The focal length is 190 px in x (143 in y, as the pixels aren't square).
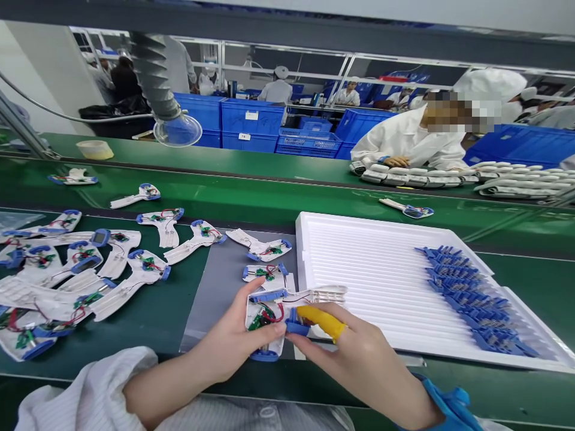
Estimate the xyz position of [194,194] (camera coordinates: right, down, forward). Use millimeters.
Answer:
(-481, -148, 900)

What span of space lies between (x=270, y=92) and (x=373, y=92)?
184.16 inches

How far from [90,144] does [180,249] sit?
0.761m

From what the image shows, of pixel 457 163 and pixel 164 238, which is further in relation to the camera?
pixel 457 163

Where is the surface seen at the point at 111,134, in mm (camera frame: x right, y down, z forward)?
(-1760, -1103, 1571)

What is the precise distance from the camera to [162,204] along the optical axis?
1.715ft

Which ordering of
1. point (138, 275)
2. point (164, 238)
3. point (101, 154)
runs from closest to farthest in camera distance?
1. point (138, 275)
2. point (164, 238)
3. point (101, 154)

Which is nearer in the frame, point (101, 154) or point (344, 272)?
point (344, 272)

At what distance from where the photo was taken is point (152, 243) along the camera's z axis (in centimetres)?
36.5

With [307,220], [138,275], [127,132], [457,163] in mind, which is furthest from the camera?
[127,132]

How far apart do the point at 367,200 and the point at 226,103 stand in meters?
1.584

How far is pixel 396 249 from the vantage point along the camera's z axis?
508mm

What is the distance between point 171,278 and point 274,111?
188.4cm

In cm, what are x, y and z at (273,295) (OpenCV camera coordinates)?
(-1.7, 12.8, 22.2)

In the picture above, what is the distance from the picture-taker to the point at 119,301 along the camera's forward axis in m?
0.252

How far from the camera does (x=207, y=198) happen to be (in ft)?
2.980

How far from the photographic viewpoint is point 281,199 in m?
1.108

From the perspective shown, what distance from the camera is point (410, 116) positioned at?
1.114 meters

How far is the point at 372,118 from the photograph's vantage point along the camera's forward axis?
1.779 metres

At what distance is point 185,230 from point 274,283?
28.9 centimetres

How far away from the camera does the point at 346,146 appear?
199.5 centimetres

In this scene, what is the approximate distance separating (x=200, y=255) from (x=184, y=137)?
1.968ft

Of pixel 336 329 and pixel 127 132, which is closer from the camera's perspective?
pixel 336 329
